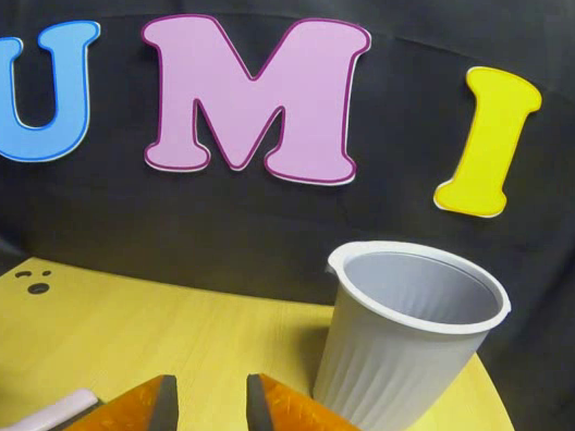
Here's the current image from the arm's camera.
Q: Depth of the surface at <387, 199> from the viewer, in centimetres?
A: 61.9 cm
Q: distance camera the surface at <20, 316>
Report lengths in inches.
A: 20.5 in
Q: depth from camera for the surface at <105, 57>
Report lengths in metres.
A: 0.483 m
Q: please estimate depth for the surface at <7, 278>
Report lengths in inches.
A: 25.3 in
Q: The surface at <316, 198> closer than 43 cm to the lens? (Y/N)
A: N
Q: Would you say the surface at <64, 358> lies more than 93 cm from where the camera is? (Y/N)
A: N
